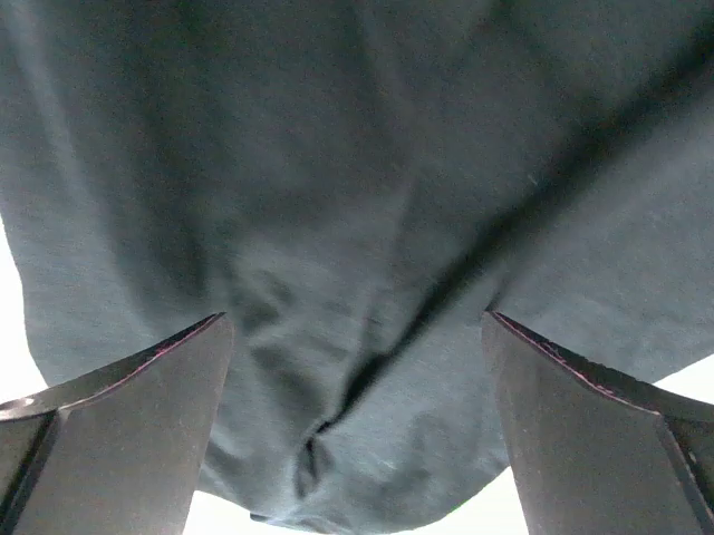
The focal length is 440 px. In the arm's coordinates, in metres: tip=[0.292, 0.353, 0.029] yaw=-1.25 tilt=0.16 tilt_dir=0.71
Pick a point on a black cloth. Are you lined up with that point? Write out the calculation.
Black cloth: pixel (353, 175)
Going straight down, the gripper lands at: (356, 305)
Error right in the image ≈ 0.000 m
Error up in the image ≈ 0.051 m
Image right, in the arm's axes = (cos(yaw), sin(yaw)) = (cos(-1.25), sin(-1.25)) = (0.315, -0.949)
Image up, in the arm's axes = (-sin(yaw), cos(yaw)) = (0.949, 0.315)
Move = error right × image right + error up × image up = 0.000 × (0.315, -0.949) + 0.051 × (0.949, 0.315) = (0.048, 0.016) m
New position = tip + move = (0.292, 0.353) + (0.048, 0.016) = (0.340, 0.369) m
Distance to move = √(0.048² + 0.016²) = 0.051 m
Lined up (within 0.02 m)? 0.051 ≥ 0.02, so no
